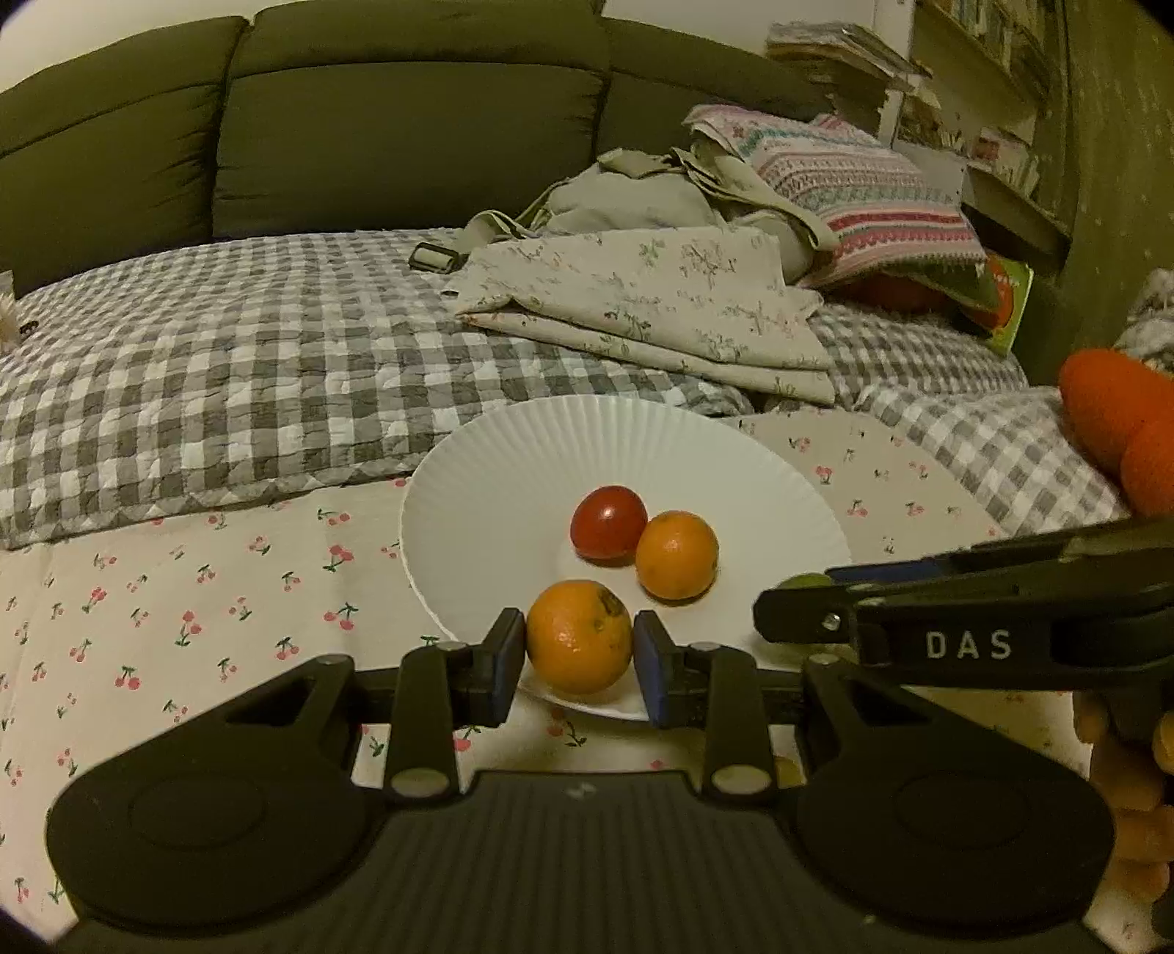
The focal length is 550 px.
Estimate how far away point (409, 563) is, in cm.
20.9
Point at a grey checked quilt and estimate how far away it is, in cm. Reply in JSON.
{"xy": [221, 368], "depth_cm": 27.8}
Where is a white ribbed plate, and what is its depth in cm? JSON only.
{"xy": [507, 478], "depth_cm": 28.4}
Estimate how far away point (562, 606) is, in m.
0.149
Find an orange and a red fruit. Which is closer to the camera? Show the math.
Orange: pixel (580, 637), depth ~ 14.4 cm
Red fruit: pixel (607, 522), depth ~ 25.4 cm
Comparison: 14.4 < 25.4
Answer: orange
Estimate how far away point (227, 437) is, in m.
0.264
